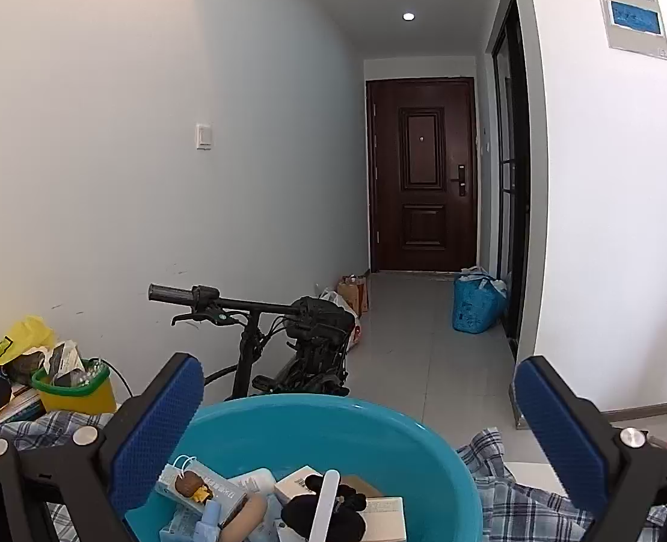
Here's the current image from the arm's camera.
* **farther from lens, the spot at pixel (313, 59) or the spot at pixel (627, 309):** the spot at pixel (313, 59)
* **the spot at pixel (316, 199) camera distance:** 2.5 meters
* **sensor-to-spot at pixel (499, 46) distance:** 2.3 meters
